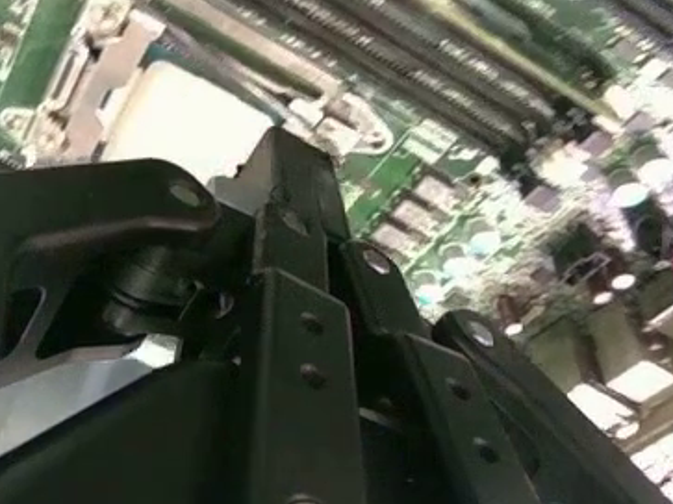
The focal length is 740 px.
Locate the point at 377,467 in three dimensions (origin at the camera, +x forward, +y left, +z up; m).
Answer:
(0.088, -0.004, -0.025)

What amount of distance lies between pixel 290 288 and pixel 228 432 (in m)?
0.025

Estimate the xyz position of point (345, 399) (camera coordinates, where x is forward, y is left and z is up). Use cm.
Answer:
(8.4, -0.1, -1.6)

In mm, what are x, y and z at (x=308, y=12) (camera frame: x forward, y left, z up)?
(188, 7, 62)

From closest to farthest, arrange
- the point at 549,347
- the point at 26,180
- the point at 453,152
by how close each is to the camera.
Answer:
1. the point at 26,180
2. the point at 453,152
3. the point at 549,347

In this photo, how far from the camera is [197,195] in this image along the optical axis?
11.1 cm

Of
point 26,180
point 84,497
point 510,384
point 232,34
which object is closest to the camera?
point 84,497

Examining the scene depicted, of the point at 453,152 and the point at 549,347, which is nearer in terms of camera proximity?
the point at 453,152

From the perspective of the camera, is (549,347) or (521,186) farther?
(549,347)

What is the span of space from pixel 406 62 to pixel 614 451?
0.119m

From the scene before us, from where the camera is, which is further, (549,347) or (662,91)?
(549,347)

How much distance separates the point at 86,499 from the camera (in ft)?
0.207

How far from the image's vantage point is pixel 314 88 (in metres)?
0.203

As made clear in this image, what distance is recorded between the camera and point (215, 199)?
0.372 ft

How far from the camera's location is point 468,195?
0.228m

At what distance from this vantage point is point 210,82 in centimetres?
19.8

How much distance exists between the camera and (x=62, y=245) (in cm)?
8.7

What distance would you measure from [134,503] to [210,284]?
0.164 ft

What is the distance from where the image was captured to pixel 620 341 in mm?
241

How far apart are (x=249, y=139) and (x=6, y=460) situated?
6.05 inches

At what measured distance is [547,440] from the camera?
10.7cm

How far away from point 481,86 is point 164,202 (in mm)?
122

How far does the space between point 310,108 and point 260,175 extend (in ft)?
0.221
